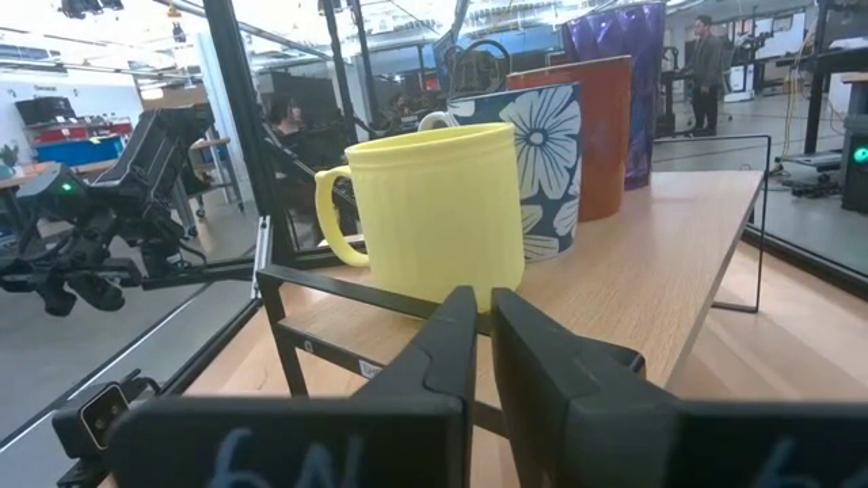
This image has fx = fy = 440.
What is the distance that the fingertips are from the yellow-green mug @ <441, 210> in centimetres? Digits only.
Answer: 9.6
